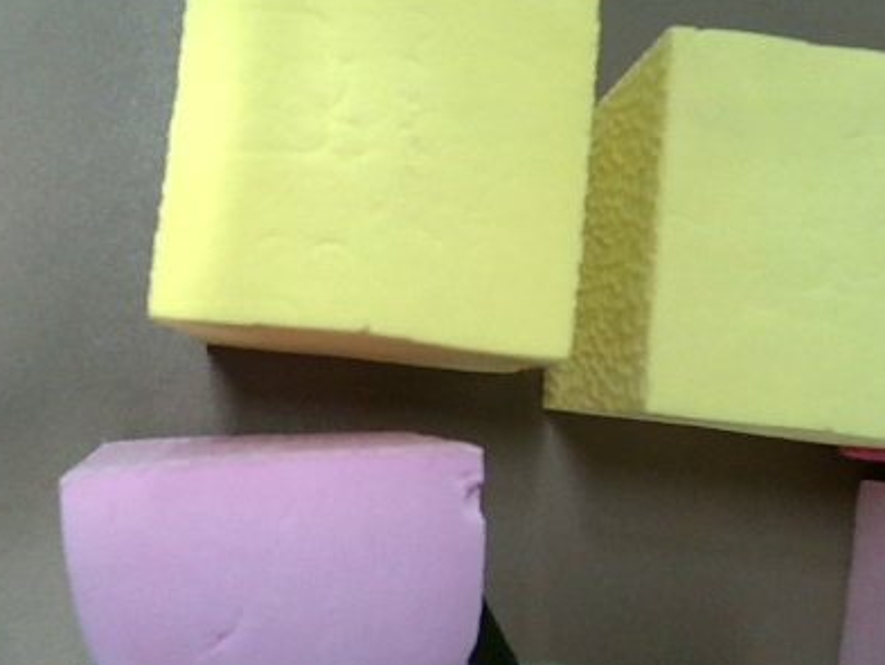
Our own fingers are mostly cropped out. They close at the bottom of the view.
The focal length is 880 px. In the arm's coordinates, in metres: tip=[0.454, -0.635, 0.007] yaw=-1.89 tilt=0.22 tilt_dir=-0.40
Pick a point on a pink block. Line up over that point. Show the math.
Pink block: at (280, 587)
Going straight down, the gripper lands at: (285, 639)
Gap right in the picture ~ 0.002 m
Gap up in the picture ~ 0.019 m
Picture right, in the arm's axes = (cos(yaw), sin(yaw)) = (cos(-1.89), sin(-1.89)) = (-0.314, -0.949)
Picture up, in the arm's axes = (-sin(yaw), cos(yaw)) = (0.949, -0.314)
Move = gap right * picture right + gap up * picture up = 0.002 * (-0.314, -0.949) + 0.019 * (0.949, -0.314) = (0.017, -0.008) m
Goal = tip + move = (0.454, -0.635) + (0.017, -0.008) = (0.471, -0.643) m
Length of the move = sqrt(0.017**2 + (-0.008)**2) = 0.019 m
Lined up before moving (within 0.02 m)? 0.019 < 0.02, so yes
